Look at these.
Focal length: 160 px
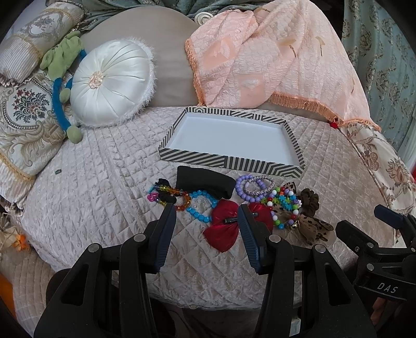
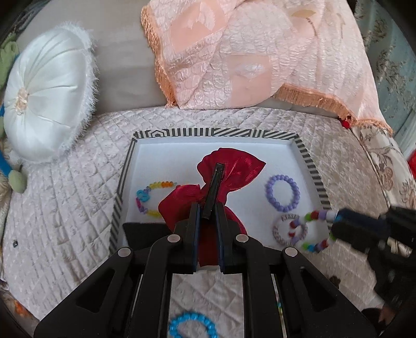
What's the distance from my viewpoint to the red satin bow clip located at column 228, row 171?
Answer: 14.6 centimeters
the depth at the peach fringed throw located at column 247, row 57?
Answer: 29.4 centimeters
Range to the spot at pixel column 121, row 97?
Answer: 37.7 centimeters
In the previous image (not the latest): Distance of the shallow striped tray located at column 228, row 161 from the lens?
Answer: 32.9 centimeters
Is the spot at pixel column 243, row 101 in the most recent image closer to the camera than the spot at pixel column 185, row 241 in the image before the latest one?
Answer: no
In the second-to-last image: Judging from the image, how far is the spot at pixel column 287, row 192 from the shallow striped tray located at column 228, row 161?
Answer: 13.3 centimeters
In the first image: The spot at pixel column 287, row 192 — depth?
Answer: 25.6 centimeters
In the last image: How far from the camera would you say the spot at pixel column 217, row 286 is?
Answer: 17.1 centimeters
